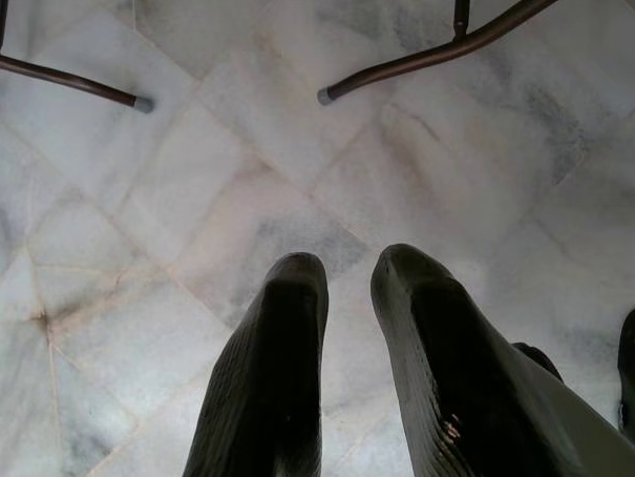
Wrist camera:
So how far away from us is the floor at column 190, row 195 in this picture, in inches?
28.0 in
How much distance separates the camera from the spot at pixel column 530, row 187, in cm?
62.7 cm
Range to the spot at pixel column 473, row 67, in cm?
64.8 cm
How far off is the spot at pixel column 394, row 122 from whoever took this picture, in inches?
26.1 in
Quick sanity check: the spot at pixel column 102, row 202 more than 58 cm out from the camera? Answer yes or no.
yes
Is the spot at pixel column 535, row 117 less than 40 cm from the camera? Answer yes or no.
no
